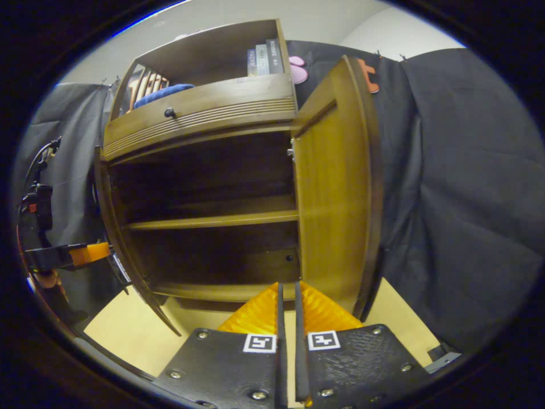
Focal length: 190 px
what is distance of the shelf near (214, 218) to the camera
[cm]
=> 39.7cm
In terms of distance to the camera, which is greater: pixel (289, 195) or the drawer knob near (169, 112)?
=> pixel (289, 195)
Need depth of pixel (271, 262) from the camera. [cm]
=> 61.7cm
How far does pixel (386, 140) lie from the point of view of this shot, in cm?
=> 68.0cm
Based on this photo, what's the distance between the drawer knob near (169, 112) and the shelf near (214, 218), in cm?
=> 28.7cm
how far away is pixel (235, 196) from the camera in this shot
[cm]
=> 60.3cm
